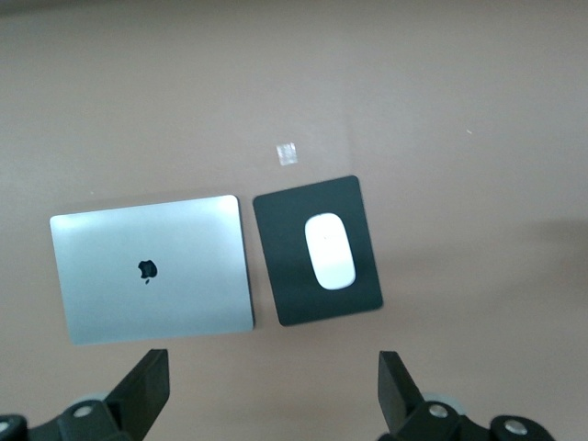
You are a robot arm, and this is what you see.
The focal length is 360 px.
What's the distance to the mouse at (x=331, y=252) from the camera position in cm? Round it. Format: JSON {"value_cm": 54}
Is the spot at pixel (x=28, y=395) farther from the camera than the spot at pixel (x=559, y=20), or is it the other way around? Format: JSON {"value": "spot at pixel (x=28, y=395)"}
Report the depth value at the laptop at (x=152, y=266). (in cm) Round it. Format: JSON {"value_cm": 55}
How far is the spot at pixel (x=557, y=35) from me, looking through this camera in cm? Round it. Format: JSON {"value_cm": 49}
